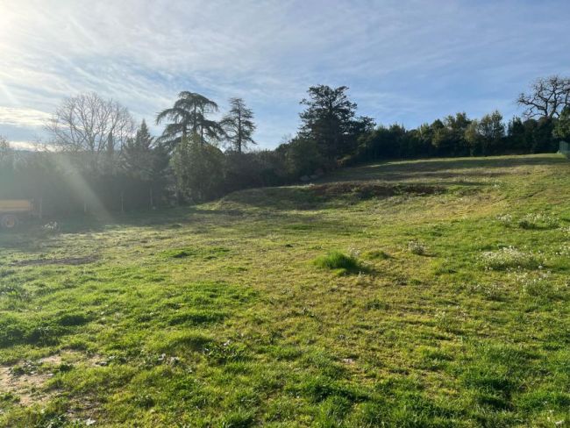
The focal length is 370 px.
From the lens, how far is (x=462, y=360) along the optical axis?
4.52 m

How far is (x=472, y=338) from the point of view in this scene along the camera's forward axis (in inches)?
201

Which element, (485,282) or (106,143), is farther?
(106,143)

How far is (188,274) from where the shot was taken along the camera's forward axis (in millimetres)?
9242

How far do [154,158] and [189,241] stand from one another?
27.0 m

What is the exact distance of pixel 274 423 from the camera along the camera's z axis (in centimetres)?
343

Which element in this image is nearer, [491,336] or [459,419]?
[459,419]

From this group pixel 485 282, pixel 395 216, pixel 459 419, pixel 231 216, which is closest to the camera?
pixel 459 419

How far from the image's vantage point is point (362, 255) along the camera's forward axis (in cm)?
995

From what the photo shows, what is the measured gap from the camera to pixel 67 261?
38.3 feet

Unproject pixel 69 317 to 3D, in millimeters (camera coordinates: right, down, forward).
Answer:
(-3729, 1785, 6383)

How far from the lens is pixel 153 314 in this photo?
6402 mm

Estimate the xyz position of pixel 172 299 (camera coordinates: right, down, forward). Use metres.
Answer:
(-2.15, 1.63, 7.02)

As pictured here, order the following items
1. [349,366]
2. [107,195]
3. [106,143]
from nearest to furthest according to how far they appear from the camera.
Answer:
[349,366] → [107,195] → [106,143]

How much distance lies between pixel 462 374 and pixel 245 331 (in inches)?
117

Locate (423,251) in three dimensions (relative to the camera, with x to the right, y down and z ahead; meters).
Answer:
(3.72, 1.00, 9.92)

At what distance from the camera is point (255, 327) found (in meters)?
5.74

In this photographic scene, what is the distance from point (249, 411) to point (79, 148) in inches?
1660

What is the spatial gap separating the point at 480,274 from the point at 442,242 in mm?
3248

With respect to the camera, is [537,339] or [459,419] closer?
[459,419]

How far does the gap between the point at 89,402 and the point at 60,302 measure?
4178 mm

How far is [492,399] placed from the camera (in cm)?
369

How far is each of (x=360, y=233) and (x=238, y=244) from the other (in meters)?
4.72
